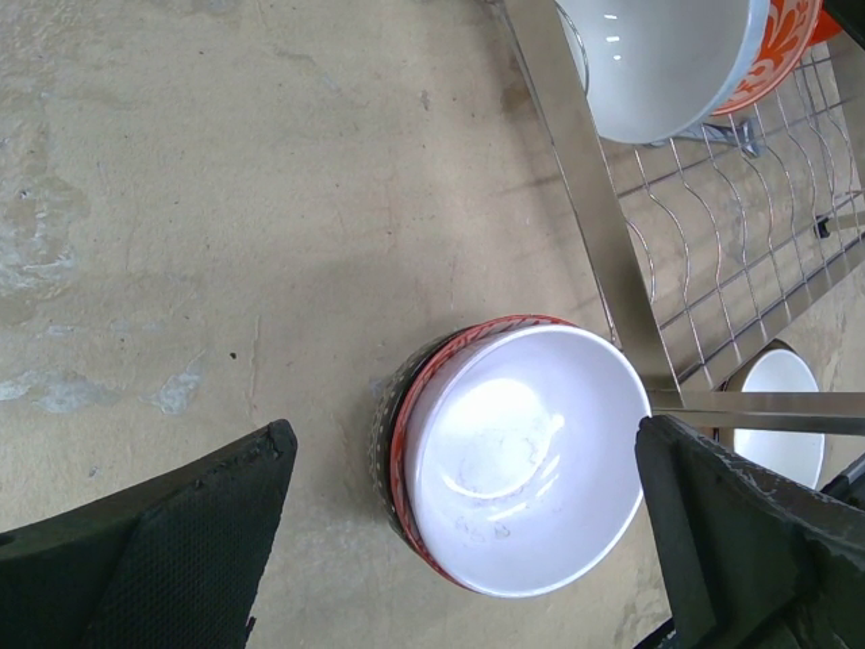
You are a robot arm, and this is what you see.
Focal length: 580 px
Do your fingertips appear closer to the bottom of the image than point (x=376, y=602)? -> No.
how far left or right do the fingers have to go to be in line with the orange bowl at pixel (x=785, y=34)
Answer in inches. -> Right 6.5 inches.
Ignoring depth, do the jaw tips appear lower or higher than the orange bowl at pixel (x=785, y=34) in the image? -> Lower.
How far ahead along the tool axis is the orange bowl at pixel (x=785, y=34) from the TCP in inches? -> 10.2 inches.
